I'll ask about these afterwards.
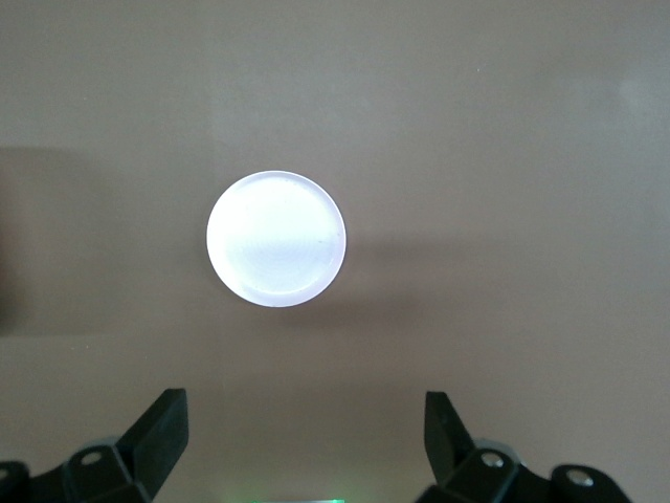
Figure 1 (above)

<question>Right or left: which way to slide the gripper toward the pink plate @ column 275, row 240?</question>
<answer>From what I can see, left.</answer>
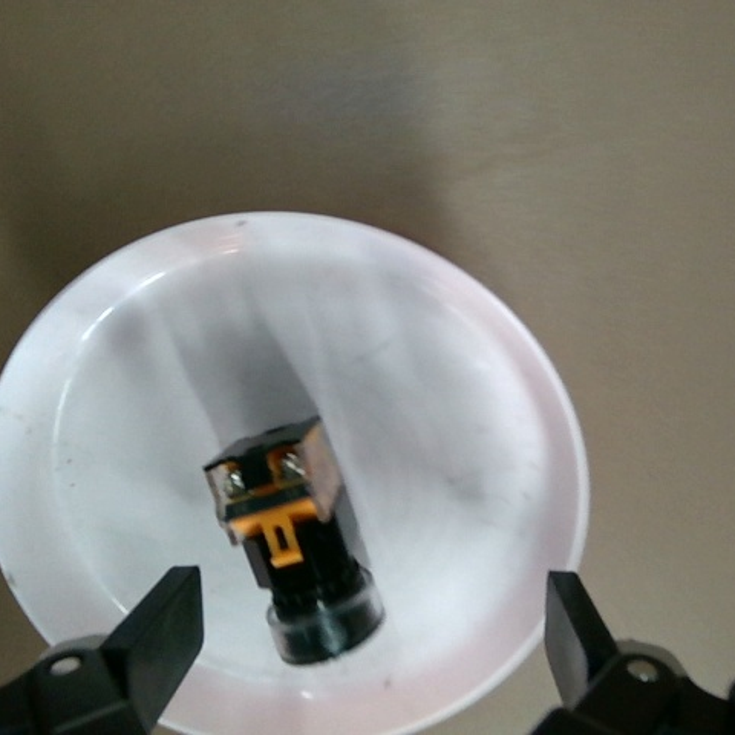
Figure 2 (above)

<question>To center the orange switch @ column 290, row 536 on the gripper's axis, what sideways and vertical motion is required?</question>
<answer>Jog 0.026 m left and 0.012 m up.</answer>
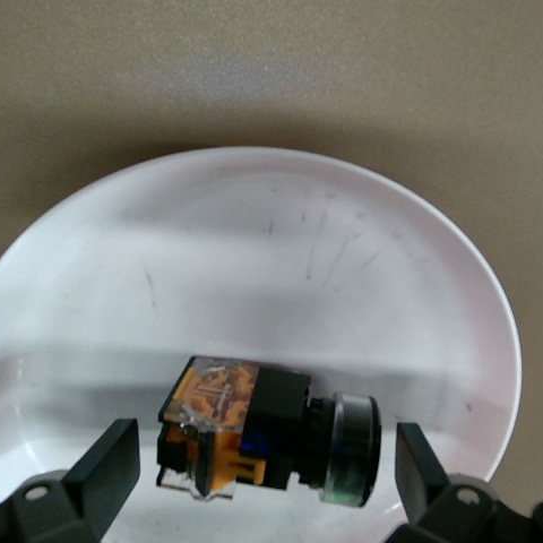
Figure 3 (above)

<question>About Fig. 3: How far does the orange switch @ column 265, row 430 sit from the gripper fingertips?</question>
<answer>About 0.037 m straight-line.</answer>
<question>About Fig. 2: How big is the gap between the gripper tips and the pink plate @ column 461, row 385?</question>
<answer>Close to 0.068 m.</answer>
